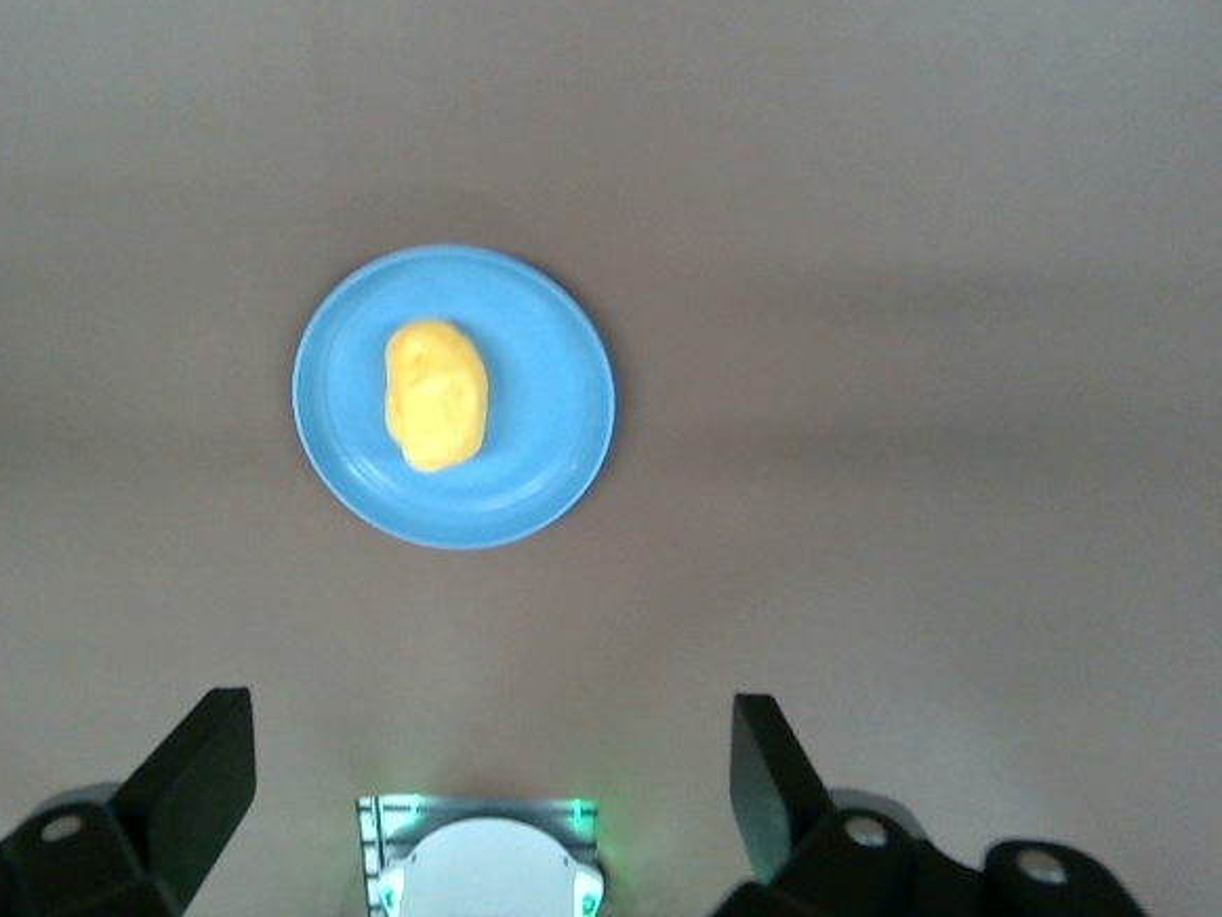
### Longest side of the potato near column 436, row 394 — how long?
In real life, the potato near column 436, row 394 is about 8.8 centimetres long.

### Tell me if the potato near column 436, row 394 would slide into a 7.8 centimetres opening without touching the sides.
Yes.

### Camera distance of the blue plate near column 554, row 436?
Looking through the camera, the blue plate near column 554, row 436 is about 51.7 centimetres away.

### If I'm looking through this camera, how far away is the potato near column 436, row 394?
From the lens, the potato near column 436, row 394 is about 46.8 centimetres away.

